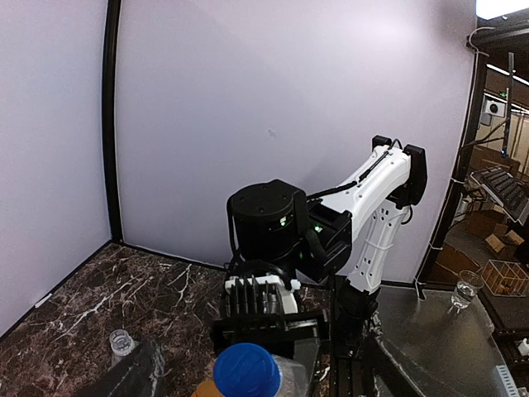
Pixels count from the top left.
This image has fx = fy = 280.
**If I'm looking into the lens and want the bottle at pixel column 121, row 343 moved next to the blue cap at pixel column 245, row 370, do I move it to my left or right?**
left

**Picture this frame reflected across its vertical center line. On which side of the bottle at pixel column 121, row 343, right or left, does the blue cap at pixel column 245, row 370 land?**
left

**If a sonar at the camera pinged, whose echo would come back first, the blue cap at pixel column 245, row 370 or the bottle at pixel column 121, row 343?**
the blue cap

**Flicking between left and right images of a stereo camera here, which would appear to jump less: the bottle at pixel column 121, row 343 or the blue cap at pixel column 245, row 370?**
the bottle

